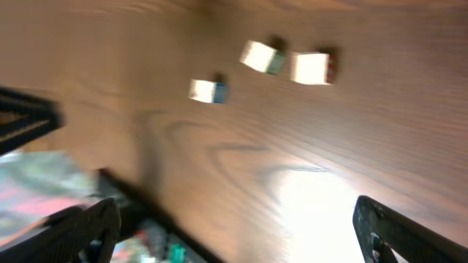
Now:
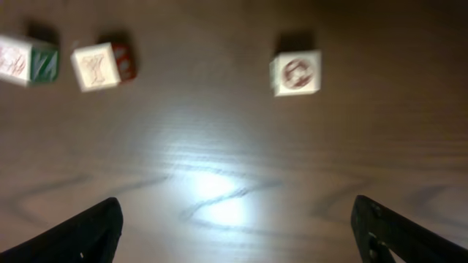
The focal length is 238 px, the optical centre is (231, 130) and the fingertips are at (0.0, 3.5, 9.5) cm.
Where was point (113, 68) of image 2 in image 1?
[322, 70]
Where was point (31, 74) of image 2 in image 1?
[266, 68]
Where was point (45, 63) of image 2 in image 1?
[274, 64]
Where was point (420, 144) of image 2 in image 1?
out of view
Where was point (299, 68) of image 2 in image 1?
out of view
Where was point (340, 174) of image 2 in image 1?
out of view
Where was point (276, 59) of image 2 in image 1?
out of view
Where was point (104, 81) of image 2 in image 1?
[311, 81]
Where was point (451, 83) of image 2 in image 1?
out of view
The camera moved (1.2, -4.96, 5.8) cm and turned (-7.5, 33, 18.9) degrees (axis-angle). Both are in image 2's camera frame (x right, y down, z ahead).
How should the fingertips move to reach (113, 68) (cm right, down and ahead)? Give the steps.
Same point in image 1: (322, 70)
Lens distortion: small
Without the rotation = (322, 70) rotated by (7.5, -33, -18.9) degrees = (153, 33)
Disparity in x = 153 - 113 = 40 px
Pixels from centre = 153 - 231 = -78 px
Depth = (focal length * move right - pixels from centre * move ahead) / disparity = (238 * 1.2 - (-78) * 5.8) / 40 = (285.6 - (-452.4)) / 40 = 738 / 40 = 18.4 cm
Right of the camera = (x - centre x) * depth / focal length = (113 - 231) * 18.4 / 238 = -9.1 cm
Down from the camera = (y - centre y) * depth / focal length = (68 - 130) * 18.4 / 238 = -4.8 cm
From the fingertips = (right, down, depth) - fingertips = (-9.1, -4.8, 18.4) - (0.0, 3.5, 9.5) = (-9.1, -8.3, 8.9) cm
Between the fingers? no
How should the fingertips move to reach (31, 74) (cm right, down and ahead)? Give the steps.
Same point in image 1: (266, 68)
Lens distortion: small
Without the rotation = (266, 68) rotated by (7.5, -33, -18.9) degrees = (89, 39)
Disparity in x = 89 - 31 = 58 px
Pixels from centre = 89 - 231 = -142 px
Depth = (focal length * move right - pixels from centre * move ahead) / disparity = (238 * 1.2 - (-142) * 5.8) / 58 = (285.6 - (-823.6)) / 58 = 1109.2 / 58 = 19.1 cm
Right of the camera: about -16.3 cm
Down from the camera: about -4.5 cm
From the fingertips = (right, down, depth) - fingertips = (-16.3, -4.5, 19.1) - (0.0, 3.5, 9.5) = (-16.3, -8.0, 9.6) cm
Between the fingers? no
